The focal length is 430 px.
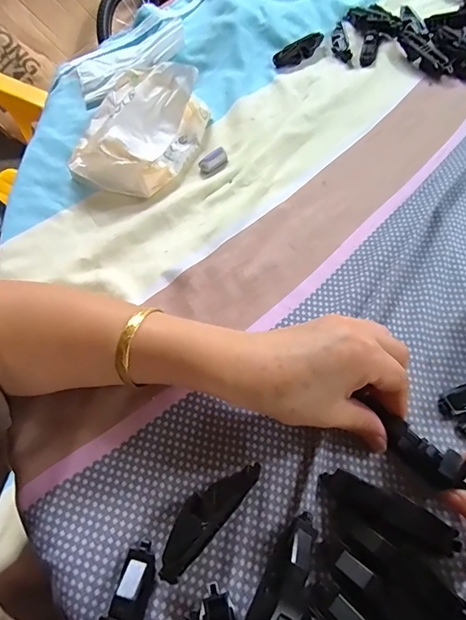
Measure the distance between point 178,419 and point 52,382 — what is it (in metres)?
0.089

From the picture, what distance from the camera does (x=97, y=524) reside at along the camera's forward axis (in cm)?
25.9

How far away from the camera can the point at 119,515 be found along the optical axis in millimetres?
262

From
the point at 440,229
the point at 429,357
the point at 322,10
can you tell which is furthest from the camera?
the point at 322,10

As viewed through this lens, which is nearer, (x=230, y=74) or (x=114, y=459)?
(x=114, y=459)

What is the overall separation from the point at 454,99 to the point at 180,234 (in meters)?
0.355

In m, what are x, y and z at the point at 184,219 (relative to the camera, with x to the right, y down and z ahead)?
(-0.044, -0.083, 0.389)

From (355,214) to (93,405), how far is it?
0.909 ft

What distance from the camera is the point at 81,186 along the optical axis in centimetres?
42.4

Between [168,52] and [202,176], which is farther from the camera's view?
[168,52]

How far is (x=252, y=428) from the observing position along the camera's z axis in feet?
0.952

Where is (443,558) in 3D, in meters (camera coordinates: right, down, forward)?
(0.123, 0.145, 0.248)

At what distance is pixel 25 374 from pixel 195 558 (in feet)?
0.521

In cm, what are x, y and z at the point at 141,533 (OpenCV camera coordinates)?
(-5.5, 13.6, 25.8)

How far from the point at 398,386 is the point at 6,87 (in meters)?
1.085

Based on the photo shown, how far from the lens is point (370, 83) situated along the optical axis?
49.7cm

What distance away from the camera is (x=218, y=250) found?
361mm

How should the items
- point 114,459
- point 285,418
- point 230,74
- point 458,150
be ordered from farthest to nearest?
1. point 230,74
2. point 458,150
3. point 114,459
4. point 285,418

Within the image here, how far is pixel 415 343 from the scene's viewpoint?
320 millimetres

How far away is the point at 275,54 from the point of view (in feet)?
1.716

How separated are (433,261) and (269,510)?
0.238m

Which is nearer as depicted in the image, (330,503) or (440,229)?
(330,503)

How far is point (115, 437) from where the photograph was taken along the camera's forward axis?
0.286 m
